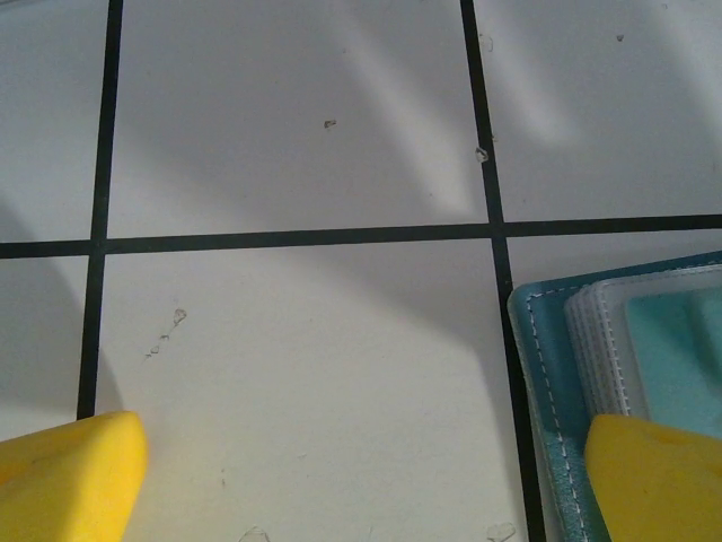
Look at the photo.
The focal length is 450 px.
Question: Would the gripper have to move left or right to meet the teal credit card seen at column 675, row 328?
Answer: Right for the teal credit card seen at column 675, row 328.

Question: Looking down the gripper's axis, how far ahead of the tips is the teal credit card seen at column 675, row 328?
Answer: 1.5 centimeters from the fingertips.

